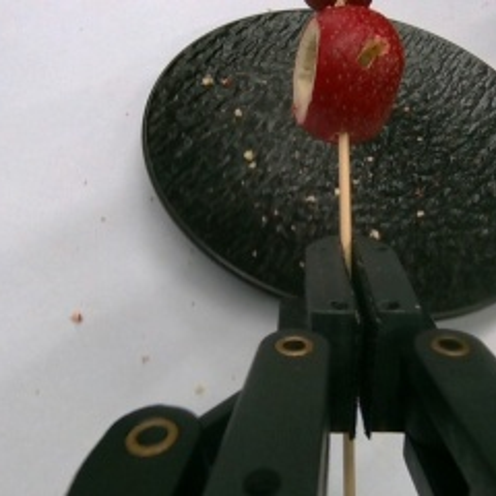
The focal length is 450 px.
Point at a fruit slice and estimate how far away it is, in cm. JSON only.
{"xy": [350, 63], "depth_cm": 9.6}
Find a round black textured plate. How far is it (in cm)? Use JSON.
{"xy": [459, 191], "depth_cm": 22.3}
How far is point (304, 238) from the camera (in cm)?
19.3
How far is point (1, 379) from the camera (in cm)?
15.8
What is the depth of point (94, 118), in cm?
23.2
